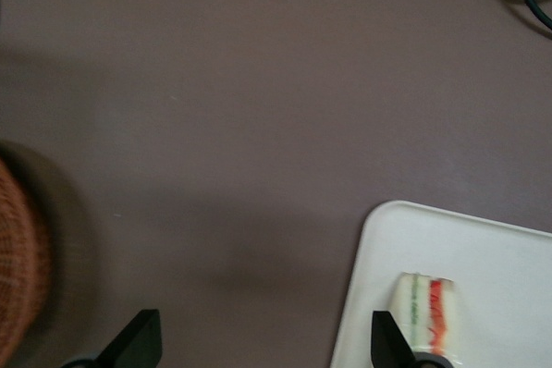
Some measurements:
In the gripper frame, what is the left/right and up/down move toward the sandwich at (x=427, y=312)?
Right 0.130 meters, then down 0.071 meters
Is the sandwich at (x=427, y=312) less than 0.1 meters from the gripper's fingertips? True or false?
False
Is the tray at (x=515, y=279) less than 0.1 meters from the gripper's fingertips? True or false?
False
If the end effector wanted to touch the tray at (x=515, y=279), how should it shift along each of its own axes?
Right 0.221 meters, then down 0.051 meters, then forward 0.166 meters
